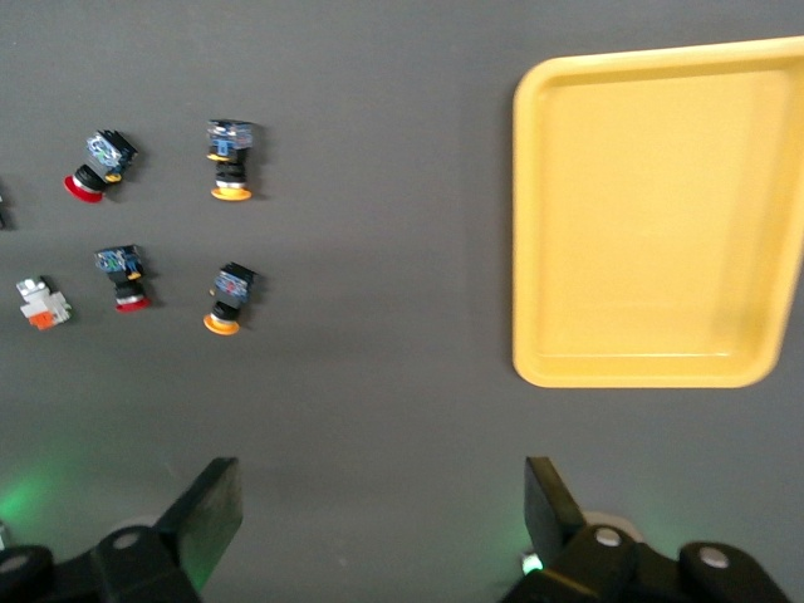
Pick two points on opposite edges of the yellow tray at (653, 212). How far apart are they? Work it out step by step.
Physical size ~ 33.4 cm
Edge pixels: (657, 50), (657, 387)
Apparent size = 387 - 50 = 337 px
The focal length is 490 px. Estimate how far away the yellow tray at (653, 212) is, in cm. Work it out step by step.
Depth = focal length * physical size / apparent size = 490 * 33.4 / 337 = 48.6 cm
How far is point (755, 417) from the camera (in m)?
0.552
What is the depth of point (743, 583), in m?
0.088
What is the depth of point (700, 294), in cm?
50.4
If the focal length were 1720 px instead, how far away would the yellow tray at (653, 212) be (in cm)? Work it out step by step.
Depth = focal length * physical size / apparent size = 1720 * 33.4 / 337 = 170.5 cm
